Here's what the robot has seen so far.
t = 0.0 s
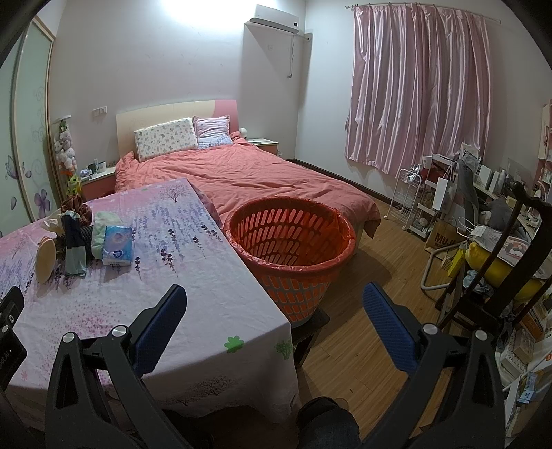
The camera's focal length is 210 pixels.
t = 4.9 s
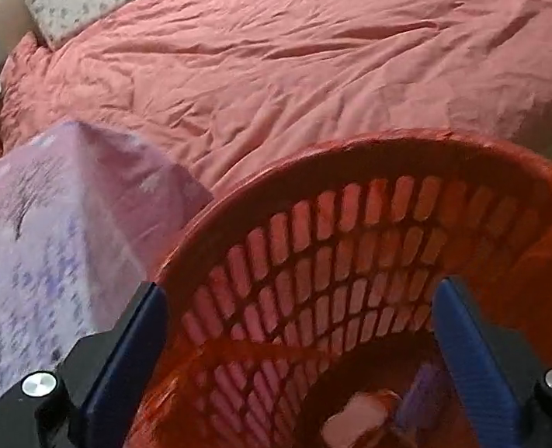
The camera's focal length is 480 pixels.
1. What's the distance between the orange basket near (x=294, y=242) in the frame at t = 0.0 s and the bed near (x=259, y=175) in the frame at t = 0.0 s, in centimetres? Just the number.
93.2
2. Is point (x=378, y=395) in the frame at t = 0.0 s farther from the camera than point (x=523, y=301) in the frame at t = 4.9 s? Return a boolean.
True
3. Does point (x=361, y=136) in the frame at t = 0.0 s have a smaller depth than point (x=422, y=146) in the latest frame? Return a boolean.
False
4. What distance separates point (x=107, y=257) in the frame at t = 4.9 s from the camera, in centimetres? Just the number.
32.4
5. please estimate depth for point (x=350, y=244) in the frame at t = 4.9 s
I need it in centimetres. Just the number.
35.7
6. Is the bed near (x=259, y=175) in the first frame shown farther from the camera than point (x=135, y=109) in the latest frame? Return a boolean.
True
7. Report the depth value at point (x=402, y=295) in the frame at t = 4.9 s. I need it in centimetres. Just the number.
38.5
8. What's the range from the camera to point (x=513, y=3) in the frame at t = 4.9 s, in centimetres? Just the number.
84.5
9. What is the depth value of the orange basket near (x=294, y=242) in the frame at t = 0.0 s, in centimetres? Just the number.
58.9
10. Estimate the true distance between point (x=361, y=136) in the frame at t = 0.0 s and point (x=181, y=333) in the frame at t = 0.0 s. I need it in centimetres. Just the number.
259.6
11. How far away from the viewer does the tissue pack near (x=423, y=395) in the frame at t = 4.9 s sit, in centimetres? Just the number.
37.6
